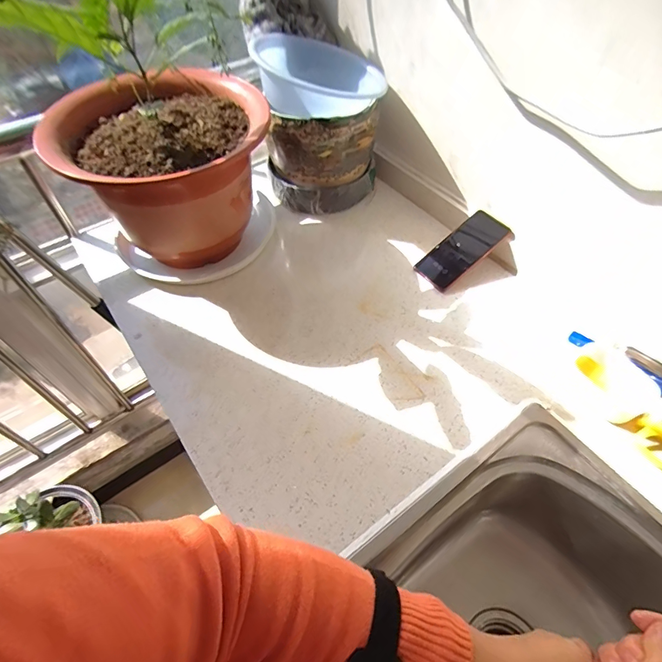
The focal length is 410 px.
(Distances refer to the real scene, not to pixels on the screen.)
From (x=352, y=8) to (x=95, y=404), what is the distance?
118.9cm

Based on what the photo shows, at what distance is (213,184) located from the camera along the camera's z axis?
560 mm

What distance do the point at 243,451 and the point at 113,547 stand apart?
308 millimetres

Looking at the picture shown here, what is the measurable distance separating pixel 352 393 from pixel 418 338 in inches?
5.63

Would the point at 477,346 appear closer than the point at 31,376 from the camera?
Yes

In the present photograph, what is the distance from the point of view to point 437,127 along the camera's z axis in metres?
0.717

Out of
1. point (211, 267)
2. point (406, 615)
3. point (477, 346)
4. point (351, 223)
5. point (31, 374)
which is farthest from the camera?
point (31, 374)

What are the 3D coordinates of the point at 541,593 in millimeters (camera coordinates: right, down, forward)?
(290, 361, 559)

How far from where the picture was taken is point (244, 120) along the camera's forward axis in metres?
0.632

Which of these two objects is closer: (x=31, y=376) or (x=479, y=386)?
(x=479, y=386)

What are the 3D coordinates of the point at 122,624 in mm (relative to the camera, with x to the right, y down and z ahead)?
(-101, 143, 197)

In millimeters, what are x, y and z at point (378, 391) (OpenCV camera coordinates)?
(67, 86, 577)

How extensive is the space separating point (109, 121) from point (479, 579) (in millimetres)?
886

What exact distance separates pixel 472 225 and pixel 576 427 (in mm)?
368

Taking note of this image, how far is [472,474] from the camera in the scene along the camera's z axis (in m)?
0.506

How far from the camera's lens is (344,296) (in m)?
0.687

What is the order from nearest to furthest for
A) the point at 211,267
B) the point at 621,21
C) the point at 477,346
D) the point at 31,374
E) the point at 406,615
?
the point at 406,615 < the point at 621,21 < the point at 477,346 < the point at 211,267 < the point at 31,374

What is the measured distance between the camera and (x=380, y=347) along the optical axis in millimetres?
622

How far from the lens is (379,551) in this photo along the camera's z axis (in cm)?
45.8

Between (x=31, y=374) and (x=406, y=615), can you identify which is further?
(x=31, y=374)

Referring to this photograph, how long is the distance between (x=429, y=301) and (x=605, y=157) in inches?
11.79

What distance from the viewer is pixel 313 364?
0.605 m

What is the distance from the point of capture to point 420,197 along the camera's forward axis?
803 mm
